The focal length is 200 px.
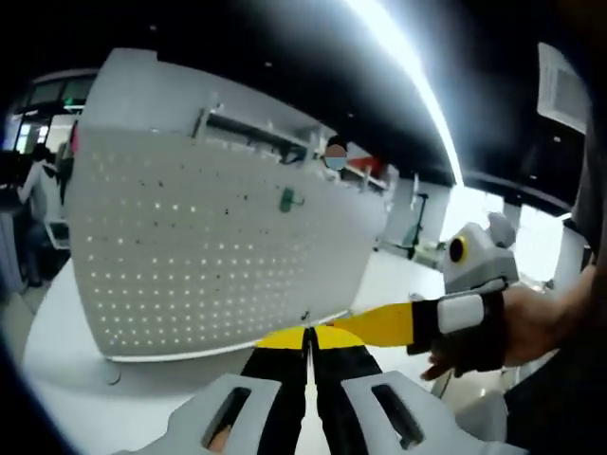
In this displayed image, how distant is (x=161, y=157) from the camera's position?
191 millimetres

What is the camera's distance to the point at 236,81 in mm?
2186

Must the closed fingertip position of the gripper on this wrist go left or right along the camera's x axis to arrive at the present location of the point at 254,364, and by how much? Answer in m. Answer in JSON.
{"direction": "left", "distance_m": 0.017}

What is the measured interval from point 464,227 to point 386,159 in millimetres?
4963

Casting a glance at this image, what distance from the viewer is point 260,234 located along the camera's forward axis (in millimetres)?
327

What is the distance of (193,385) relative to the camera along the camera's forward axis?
22.4 centimetres

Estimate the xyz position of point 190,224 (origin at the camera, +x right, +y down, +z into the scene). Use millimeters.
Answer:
(-159, -11, 243)

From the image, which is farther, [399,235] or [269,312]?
[399,235]

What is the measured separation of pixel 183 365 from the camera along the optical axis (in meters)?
0.256

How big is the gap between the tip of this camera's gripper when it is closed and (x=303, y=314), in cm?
37.5

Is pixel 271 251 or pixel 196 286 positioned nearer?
pixel 196 286

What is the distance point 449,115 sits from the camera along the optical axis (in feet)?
6.597

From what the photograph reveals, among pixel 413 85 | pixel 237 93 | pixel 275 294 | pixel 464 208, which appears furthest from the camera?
pixel 464 208

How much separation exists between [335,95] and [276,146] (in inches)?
47.91

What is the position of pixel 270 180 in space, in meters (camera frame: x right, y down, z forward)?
(-0.057, -0.082, 0.311)

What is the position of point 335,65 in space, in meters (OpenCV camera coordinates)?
(0.356, -2.048, 1.840)

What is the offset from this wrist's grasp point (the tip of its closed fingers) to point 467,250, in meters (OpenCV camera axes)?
(0.143, -0.034, 0.010)

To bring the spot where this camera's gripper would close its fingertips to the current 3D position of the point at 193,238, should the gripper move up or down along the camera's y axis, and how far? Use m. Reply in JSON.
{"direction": "up", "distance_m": 0.041}

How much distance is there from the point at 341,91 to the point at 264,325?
3.026 meters

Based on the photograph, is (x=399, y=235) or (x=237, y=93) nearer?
(x=237, y=93)

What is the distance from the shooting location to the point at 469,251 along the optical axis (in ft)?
0.432

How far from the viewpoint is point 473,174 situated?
3325 millimetres

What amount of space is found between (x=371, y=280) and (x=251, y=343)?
0.792 metres

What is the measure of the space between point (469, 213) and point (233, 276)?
5.463m

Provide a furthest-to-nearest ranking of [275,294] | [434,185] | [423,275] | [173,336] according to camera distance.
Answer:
[434,185] > [423,275] > [275,294] > [173,336]

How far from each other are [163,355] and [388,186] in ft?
17.251

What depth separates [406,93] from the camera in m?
2.005
